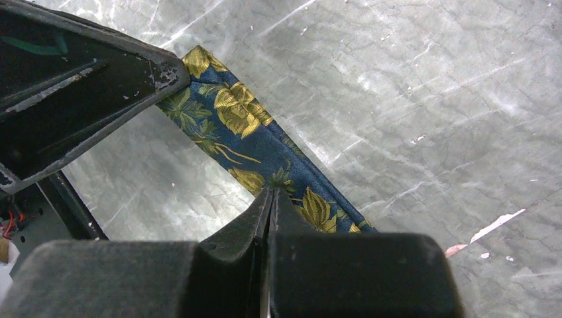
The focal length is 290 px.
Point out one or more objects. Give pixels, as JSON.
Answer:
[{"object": "tie", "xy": [241, 112]}]

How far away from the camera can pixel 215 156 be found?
0.154 m

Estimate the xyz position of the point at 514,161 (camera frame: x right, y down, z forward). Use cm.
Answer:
(9.4, 0.2, 11.8)

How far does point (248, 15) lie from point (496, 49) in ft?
0.379

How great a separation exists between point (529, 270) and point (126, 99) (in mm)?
187

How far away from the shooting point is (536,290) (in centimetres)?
12.0

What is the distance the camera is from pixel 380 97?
134 millimetres

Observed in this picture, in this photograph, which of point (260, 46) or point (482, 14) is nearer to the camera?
point (482, 14)

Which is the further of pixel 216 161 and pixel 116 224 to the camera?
pixel 116 224

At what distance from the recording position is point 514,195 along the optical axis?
0.119 meters

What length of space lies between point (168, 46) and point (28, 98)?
0.288 ft

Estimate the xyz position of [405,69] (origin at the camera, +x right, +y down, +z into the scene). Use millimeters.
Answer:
(54, -40, 128)

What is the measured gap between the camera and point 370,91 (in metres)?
0.135

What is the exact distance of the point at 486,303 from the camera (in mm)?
128

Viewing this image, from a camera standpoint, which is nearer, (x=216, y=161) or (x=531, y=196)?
(x=531, y=196)

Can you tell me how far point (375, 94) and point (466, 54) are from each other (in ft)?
0.129

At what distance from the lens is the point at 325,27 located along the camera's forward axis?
13.9cm

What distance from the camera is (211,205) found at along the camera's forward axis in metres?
0.177
